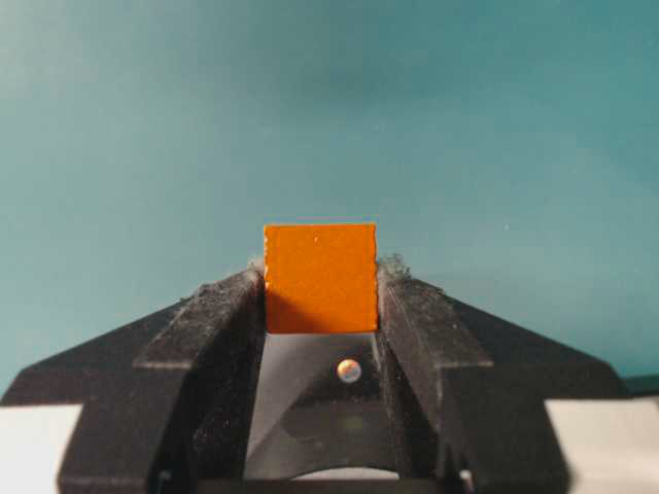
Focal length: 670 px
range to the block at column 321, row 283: 6 in
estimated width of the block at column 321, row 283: 1 in
